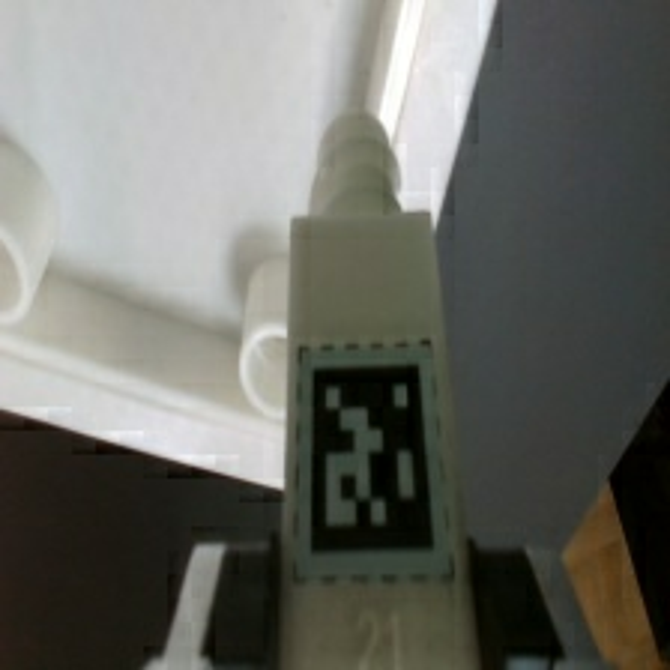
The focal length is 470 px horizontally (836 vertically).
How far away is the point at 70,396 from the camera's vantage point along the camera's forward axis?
0.203 m

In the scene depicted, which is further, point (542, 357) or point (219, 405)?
point (542, 357)

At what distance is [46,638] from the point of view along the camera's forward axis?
34.1cm

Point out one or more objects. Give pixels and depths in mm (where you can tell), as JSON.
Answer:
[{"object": "panel", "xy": [151, 180], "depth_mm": 192}, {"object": "leg", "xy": [366, 405]}]

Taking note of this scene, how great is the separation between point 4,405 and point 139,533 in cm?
10.1

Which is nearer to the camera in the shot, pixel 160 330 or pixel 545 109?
pixel 545 109

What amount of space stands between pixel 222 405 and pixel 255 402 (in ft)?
0.059

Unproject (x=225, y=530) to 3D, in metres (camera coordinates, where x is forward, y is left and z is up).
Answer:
(0.289, 0.070, -0.069)

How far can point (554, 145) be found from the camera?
0.189 m

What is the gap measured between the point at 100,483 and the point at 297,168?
6.65 inches

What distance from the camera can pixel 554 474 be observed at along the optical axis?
268 millimetres

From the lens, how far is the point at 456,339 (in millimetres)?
229

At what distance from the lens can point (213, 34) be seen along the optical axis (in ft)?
0.555

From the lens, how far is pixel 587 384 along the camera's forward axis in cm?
24.0

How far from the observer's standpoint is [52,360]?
0.642ft

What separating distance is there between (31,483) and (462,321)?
0.245 meters

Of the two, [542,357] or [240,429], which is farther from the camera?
[542,357]

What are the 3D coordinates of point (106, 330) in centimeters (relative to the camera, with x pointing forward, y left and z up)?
(20.5, 10.1, 0.0)
